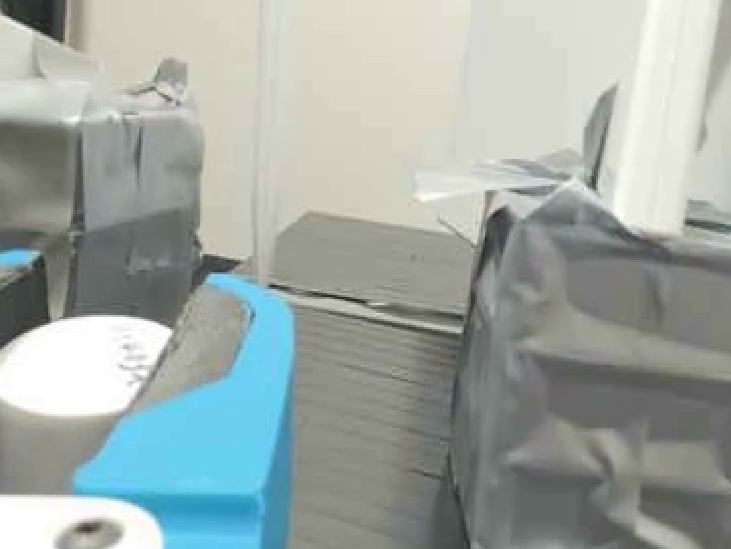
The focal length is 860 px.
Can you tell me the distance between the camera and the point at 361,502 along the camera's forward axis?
0.304m

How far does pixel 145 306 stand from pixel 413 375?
133 millimetres

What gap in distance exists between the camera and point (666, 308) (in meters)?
0.255

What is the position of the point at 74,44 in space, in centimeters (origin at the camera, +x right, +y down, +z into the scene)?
(-42.2, -33.4, 124.1)

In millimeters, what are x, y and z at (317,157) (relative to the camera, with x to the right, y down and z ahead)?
(-66, -162, 1184)

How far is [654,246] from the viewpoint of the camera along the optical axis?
0.818ft

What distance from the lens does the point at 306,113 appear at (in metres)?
1.174

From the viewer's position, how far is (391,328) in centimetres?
48.5

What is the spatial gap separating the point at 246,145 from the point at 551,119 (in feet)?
2.774

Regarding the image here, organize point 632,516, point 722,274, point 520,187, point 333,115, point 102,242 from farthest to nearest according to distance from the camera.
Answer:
1. point 333,115
2. point 102,242
3. point 520,187
4. point 632,516
5. point 722,274

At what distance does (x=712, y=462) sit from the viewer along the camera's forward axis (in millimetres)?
267

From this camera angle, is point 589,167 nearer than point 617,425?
No

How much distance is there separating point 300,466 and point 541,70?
0.227m

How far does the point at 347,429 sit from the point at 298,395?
0.116 ft

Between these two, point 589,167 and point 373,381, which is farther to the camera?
point 373,381

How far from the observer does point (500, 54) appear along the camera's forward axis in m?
0.475

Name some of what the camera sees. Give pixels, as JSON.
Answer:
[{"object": "white cap", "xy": [70, 391]}]

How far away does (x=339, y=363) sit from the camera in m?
0.424
